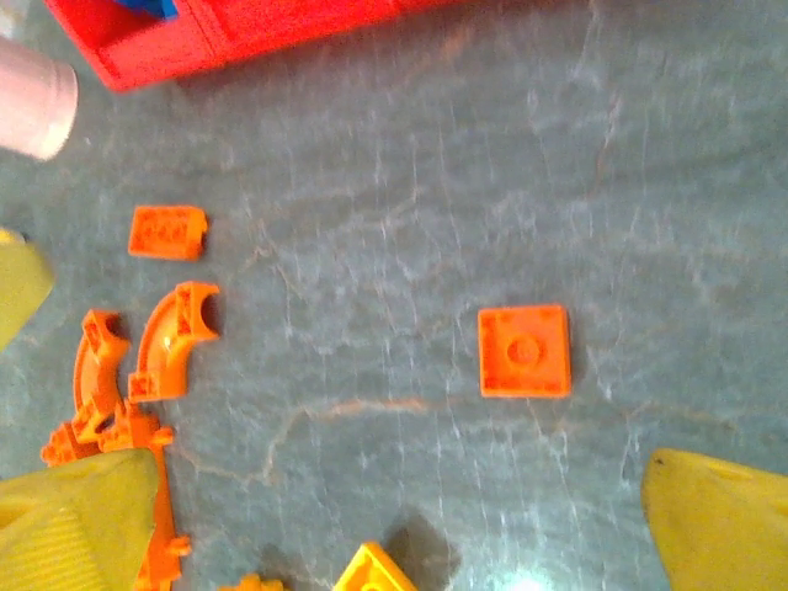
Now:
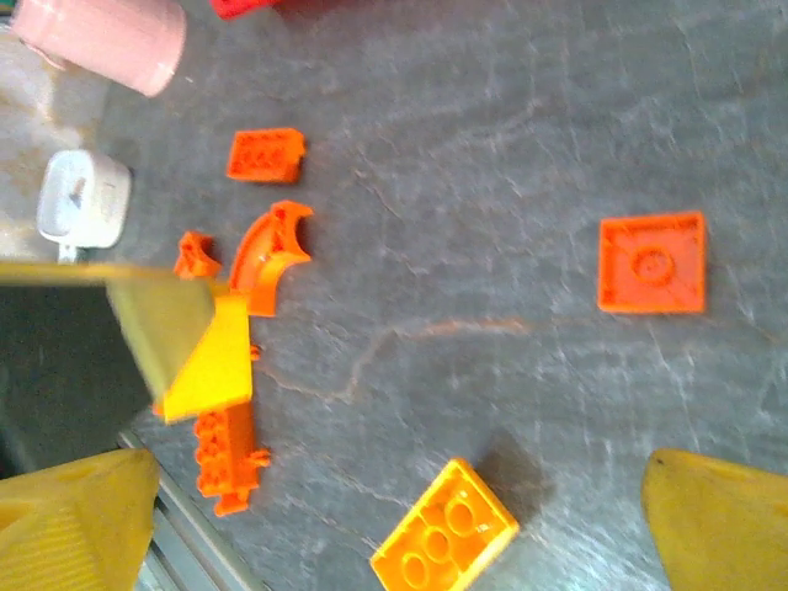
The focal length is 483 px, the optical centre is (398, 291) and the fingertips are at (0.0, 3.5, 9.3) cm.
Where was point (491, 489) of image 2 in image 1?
[402, 569]
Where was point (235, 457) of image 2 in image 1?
[154, 547]
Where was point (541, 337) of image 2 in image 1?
[437, 416]
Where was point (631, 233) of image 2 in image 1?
[504, 322]
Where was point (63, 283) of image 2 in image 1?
out of view
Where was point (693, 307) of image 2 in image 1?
[560, 390]
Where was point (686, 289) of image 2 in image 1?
[553, 374]
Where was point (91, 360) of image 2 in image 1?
out of view
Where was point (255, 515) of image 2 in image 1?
out of view
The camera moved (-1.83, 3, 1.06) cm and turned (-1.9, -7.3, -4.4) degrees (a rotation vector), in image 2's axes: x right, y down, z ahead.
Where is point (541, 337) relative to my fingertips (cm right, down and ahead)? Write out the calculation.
Match in image 1: (437, 416)
Lens distortion: small
Without the rotation = (437, 416) rotated by (1.9, 7.3, 4.4) degrees = (490, 406)
Parallax in y = 406 - 337 = 69 px
Pixels from centre = 406 - 291 = 115 px
Depth = (focal length * move down - pixels from centre * move ahead) / parallax = (483 * 3 - 115 * 1.06) / 69 = (1449 - 121.9) / 69 = 1327.1 / 69 = 19.2 cm
Right of the camera = (x - centre x) * depth / focal length = (541 - 398) * 19.2 / 483 = 5.7 cm
Down from the camera = (y - centre y) * depth / focal length = (337 - 291) * 19.2 / 483 = 1.8 cm
Offset = (right, down, depth) - fingertips = (5.7, 1.8, 19.2) - (0.0, 3.5, 9.3) = (5.7, -1.7, 9.9) cm
Between the fingers? no
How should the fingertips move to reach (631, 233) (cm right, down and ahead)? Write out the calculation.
Match in image 1: (504, 322)
Lens distortion: small
Without the rotation = (504, 322) rotated by (1.9, 7.3, 4.4) degrees = (568, 318)
Parallax in y = 318 - 233 = 85 px
Pixels from centre = 318 - 291 = 27 px
Depth = (focal length * move down - pixels from centre * move ahead) / parallax = (483 * 3 - 27 * 1.06) / 85 = (1449 - 28.62) / 85 = 1420.38 / 85 = 16.7 cm
Right of the camera = (x - centre x) * depth / focal length = (631 - 398) * 16.7 / 483 = 8.1 cm
Down from the camera = (y - centre y) * depth / focal length = (233 - 291) * 16.7 / 483 = -2.0 cm
Offset = (right, down, depth) - fingertips = (8.1, -2.0, 16.7) - (0.0, 3.5, 9.3) = (8.1, -5.5, 7.4) cm
Between the fingers? no
